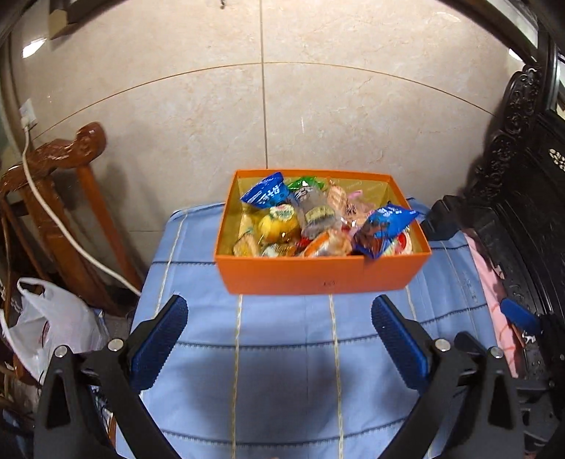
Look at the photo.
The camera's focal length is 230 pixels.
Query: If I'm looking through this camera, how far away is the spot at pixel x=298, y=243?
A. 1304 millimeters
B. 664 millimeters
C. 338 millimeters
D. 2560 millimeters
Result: C
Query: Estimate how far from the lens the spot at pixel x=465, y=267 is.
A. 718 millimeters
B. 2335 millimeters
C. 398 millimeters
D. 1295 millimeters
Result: C
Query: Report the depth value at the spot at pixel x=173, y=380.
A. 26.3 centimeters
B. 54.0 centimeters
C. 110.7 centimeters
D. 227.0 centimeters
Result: A
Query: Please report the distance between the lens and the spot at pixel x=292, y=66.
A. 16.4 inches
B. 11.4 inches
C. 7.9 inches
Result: B
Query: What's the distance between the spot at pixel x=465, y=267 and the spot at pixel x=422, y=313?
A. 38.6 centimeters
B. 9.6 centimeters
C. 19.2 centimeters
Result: C
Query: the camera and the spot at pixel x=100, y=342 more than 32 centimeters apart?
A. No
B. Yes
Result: B
